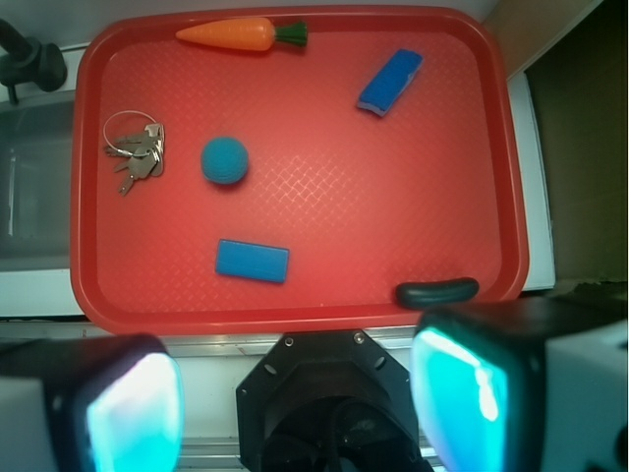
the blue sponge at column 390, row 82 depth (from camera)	28.7cm.
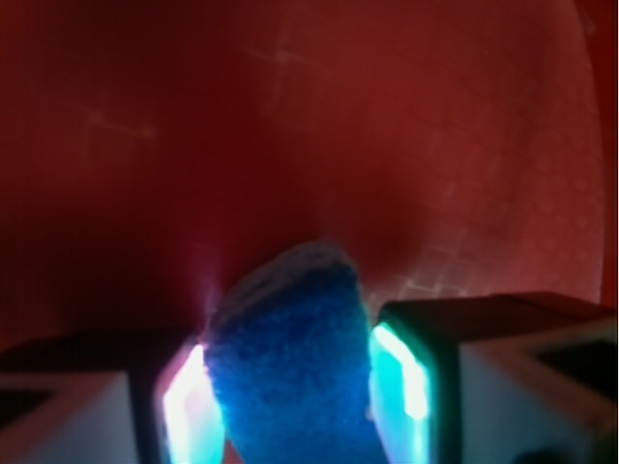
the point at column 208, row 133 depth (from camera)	5.9cm.
